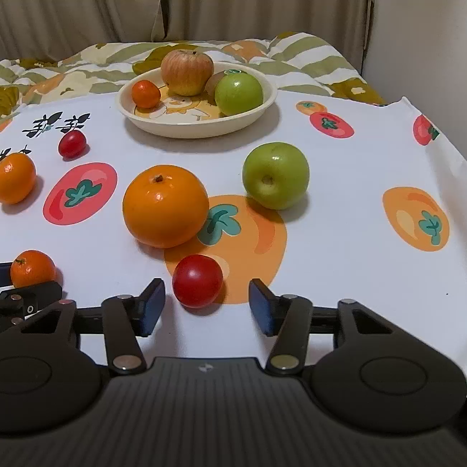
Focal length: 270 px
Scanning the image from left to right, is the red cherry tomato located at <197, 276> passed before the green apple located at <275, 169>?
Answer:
yes
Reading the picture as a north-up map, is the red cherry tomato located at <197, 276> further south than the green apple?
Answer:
yes
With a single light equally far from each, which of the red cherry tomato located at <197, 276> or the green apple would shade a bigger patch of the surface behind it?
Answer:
the green apple
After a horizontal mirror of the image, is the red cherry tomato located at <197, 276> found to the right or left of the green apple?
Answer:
right
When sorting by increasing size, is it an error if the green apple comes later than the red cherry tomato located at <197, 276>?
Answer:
no
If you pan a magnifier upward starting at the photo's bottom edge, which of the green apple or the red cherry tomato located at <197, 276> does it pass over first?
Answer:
the red cherry tomato
